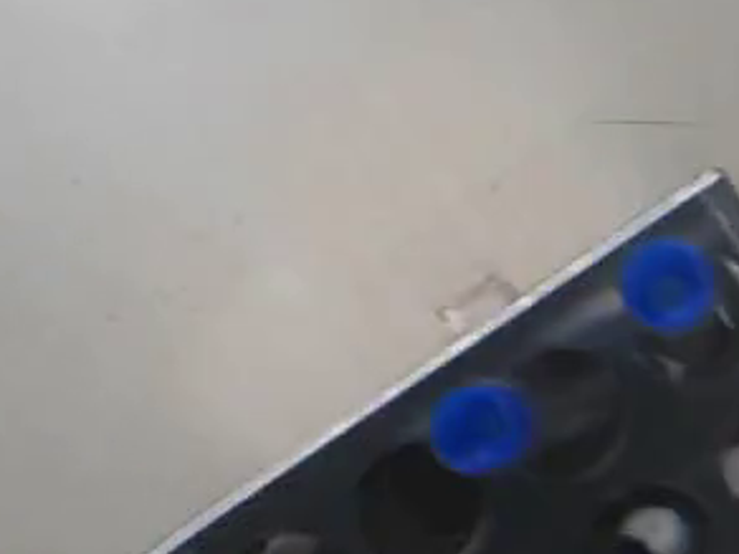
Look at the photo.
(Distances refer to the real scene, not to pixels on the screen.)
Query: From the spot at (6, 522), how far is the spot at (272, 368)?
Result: 7.0 centimetres
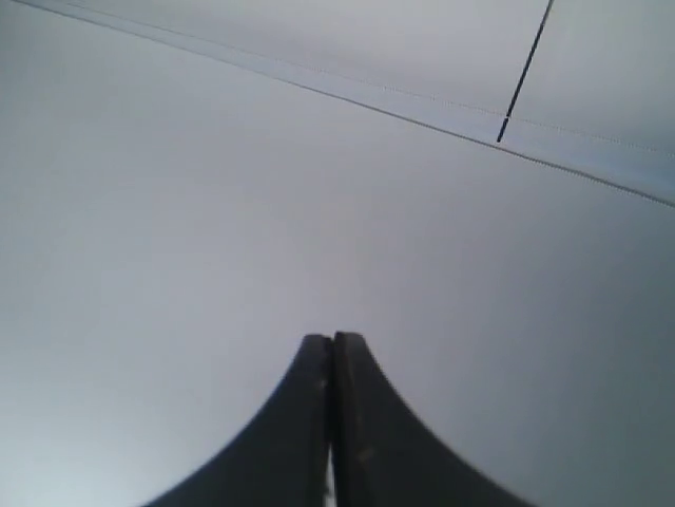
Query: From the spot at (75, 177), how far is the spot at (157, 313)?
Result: 29.1 centimetres
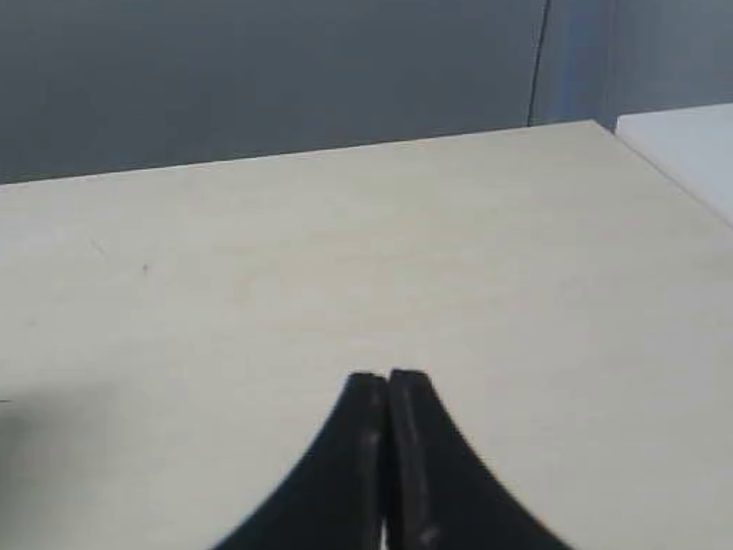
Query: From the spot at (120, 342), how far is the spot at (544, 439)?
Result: 26.6 centimetres
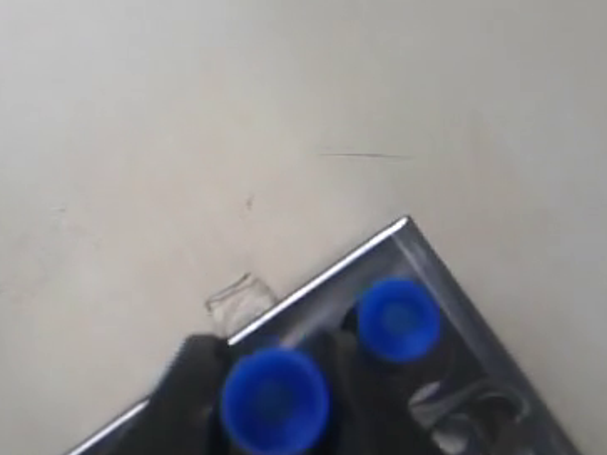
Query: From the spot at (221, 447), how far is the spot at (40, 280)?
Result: 16.3 centimetres
